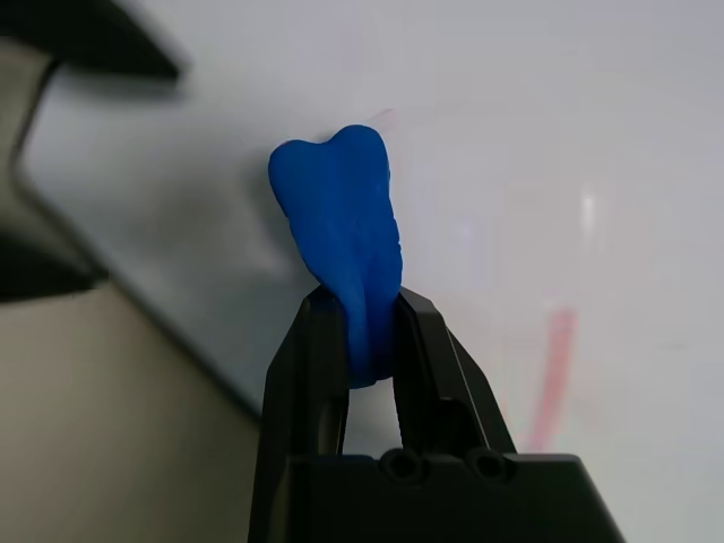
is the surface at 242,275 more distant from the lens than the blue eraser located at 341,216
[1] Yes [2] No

1

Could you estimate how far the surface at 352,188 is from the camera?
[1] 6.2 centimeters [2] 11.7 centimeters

2

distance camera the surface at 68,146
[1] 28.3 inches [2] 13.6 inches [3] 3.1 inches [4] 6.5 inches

4

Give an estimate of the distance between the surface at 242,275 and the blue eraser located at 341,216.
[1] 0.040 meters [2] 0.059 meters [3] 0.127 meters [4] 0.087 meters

2

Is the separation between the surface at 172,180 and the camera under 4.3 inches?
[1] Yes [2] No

2

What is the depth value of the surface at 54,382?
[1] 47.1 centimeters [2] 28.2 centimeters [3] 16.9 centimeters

3

